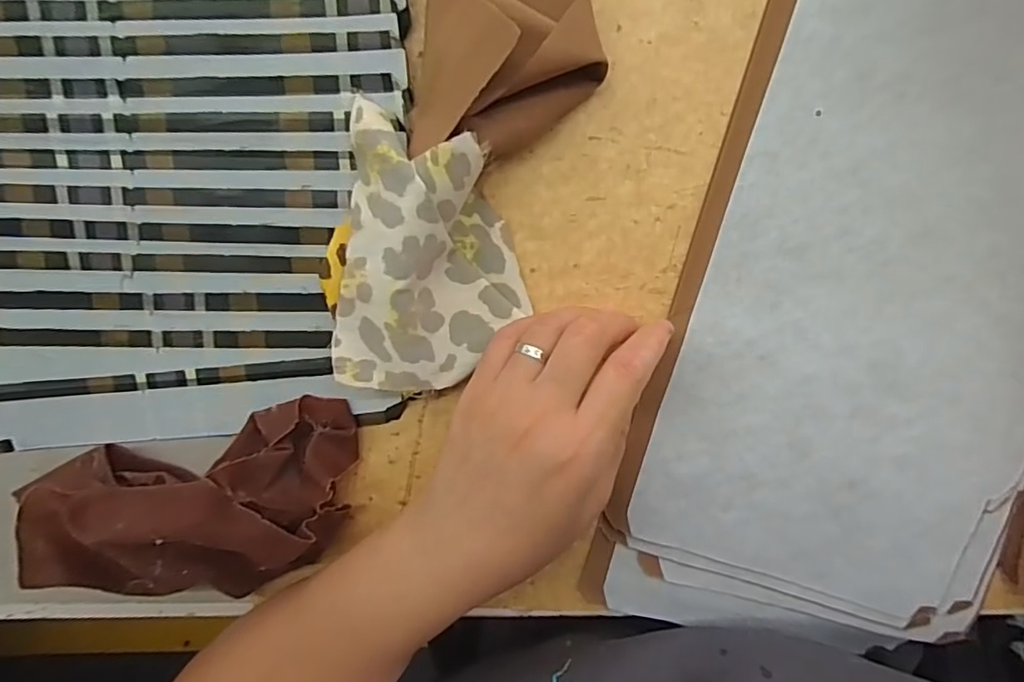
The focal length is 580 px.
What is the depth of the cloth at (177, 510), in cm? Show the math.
Edge pixels: (14, 539), (359, 456)
True span ≈ 16.9 cm
Span in the image = √((359 − 14)² + (539 − 456)²) = 355 px
Distance = focal length × true span ÷ span in the image = 580 × 16.9 ÷ 355 = 27.6 cm
